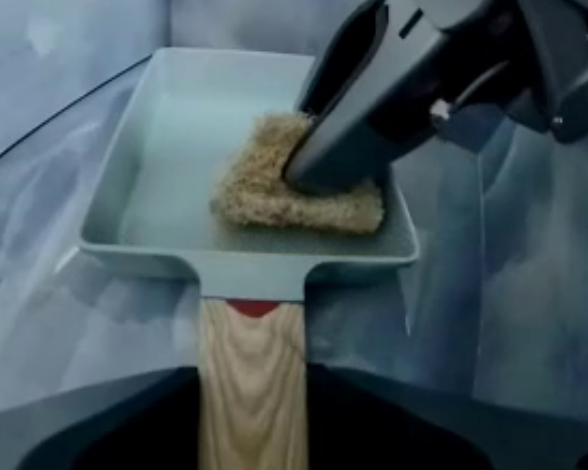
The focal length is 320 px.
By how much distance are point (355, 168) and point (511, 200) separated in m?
0.141

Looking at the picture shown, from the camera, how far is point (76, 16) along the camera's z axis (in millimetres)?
177

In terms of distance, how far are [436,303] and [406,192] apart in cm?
8.8

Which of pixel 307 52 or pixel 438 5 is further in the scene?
pixel 307 52

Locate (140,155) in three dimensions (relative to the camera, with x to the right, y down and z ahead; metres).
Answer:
(-0.104, -0.054, 0.201)

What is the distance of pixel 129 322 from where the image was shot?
0.468ft

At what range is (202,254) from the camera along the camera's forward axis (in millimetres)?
132

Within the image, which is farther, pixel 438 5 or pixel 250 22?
pixel 250 22

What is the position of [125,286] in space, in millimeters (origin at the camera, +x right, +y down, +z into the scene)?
(-86, 28, 153)

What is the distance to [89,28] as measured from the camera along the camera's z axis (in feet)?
0.642

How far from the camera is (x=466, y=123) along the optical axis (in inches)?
10.75

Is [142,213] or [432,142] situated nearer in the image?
[142,213]

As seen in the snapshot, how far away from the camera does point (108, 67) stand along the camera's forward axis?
238 mm

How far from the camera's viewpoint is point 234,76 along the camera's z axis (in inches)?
9.91

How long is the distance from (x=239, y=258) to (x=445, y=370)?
0.412 ft

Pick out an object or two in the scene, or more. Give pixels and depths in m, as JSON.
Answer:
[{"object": "tan loofah scrubber", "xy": [297, 189], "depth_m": 0.162}, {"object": "pale green square pan", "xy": [174, 162], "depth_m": 0.207}]

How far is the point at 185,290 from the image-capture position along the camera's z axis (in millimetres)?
159

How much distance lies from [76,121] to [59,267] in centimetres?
13.6
